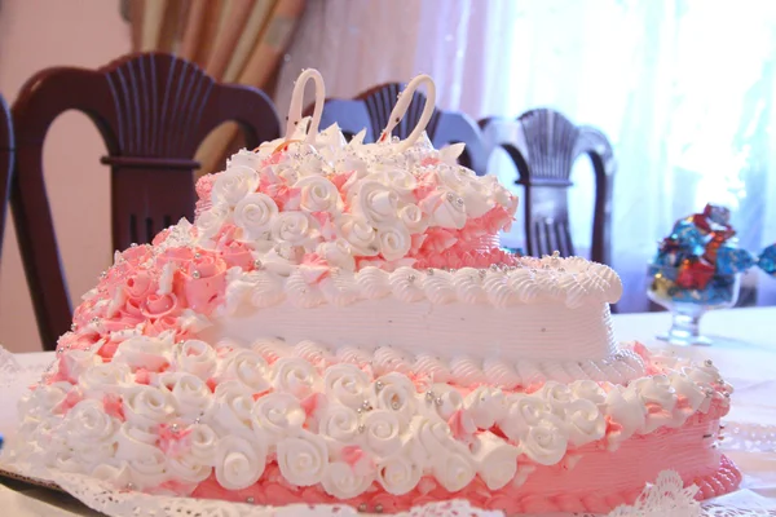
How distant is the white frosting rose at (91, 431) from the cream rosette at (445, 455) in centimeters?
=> 25.2 centimetres
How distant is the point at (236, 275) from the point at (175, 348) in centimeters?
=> 7.6 centimetres
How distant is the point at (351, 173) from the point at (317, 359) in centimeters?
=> 16.5 centimetres
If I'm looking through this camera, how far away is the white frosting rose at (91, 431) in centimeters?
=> 93.8 centimetres
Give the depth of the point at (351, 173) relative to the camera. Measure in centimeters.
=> 106.5 centimetres
